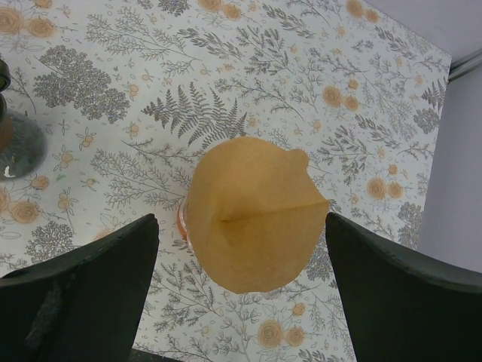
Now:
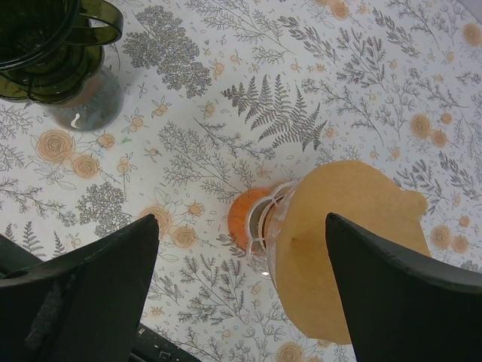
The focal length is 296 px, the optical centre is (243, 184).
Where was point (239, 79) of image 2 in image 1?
[156, 95]
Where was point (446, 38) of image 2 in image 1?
[334, 16]
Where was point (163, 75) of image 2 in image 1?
[81, 109]
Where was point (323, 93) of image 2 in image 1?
[237, 88]
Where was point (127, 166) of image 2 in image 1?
[68, 201]
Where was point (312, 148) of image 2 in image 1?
hidden
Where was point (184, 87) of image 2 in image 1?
[104, 115]
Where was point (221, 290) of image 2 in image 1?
[189, 291]
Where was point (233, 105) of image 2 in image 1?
[156, 119]
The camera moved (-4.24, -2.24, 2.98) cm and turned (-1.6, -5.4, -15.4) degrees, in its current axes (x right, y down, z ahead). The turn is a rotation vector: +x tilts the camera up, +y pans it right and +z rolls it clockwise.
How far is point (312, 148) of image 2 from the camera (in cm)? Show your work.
Same point in image 1: hidden, so can't triangulate
Estimated depth ≈ 42.6 cm
